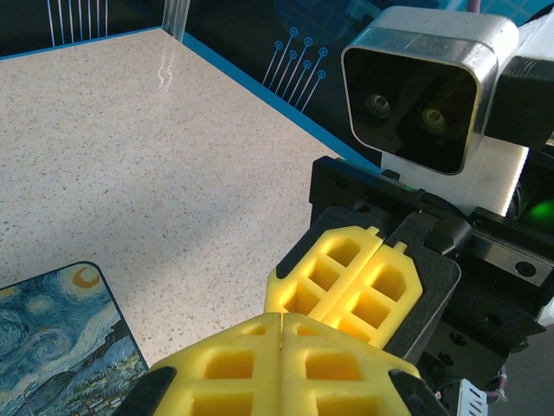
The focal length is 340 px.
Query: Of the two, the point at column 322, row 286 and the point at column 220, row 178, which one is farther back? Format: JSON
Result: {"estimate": "point at column 220, row 178"}
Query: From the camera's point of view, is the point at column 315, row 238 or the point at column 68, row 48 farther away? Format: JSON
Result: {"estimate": "point at column 68, row 48"}
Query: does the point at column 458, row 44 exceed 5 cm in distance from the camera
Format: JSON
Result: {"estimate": true}
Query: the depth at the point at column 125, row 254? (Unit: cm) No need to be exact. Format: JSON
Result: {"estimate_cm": 39}
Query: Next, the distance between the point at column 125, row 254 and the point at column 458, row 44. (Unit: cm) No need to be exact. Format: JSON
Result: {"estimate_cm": 39}
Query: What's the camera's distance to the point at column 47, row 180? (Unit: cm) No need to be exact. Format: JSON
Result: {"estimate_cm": 41}
